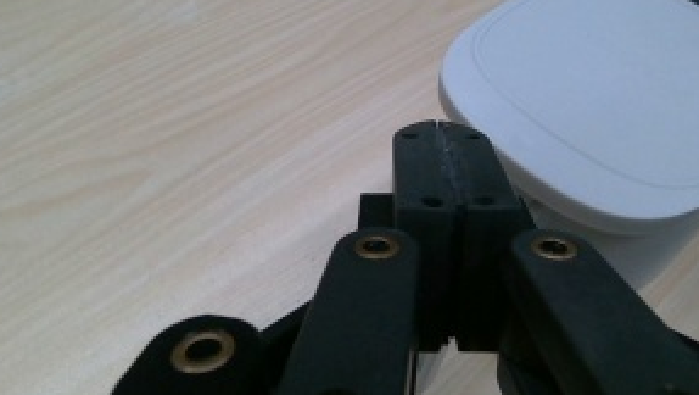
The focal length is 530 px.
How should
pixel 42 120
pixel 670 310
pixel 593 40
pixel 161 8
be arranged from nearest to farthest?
pixel 593 40 < pixel 670 310 < pixel 42 120 < pixel 161 8

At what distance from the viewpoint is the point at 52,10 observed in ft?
1.084

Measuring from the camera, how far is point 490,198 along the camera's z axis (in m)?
0.082

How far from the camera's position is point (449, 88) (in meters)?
0.111

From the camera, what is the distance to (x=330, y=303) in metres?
0.067

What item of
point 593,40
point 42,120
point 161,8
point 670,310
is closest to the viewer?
point 593,40

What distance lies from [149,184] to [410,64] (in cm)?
15.1

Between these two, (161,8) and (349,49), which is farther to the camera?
(161,8)

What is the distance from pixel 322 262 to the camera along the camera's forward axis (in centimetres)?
22.7

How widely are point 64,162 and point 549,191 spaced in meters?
0.234

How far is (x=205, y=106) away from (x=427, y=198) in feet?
0.720

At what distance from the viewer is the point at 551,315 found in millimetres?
62

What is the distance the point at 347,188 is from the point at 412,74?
0.086 m

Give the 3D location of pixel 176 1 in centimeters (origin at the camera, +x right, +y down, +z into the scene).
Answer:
(-10.7, -12.3, 33.4)

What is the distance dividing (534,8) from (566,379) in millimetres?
111

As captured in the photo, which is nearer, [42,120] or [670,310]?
[670,310]

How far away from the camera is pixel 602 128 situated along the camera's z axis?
114 millimetres

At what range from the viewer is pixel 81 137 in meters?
0.270

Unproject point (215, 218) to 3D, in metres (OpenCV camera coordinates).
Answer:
(-0.058, 0.009, 0.241)

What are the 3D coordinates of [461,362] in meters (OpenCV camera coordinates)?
(0.043, 0.062, 0.201)

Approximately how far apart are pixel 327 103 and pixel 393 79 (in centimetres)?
4.0

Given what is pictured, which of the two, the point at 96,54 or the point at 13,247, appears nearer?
the point at 13,247

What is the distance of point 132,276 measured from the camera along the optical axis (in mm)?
226
